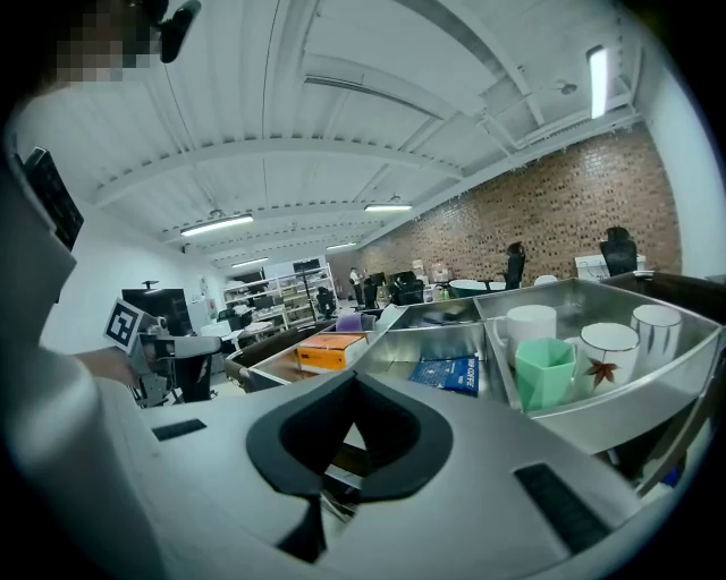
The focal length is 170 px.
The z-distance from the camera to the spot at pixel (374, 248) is 5.42 meters.
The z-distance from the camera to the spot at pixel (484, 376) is 0.23 meters.
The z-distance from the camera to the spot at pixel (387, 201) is 3.78 meters.
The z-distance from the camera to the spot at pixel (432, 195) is 3.50 meters.
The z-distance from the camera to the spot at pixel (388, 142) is 1.87 meters.
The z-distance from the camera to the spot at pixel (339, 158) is 2.03 meters.
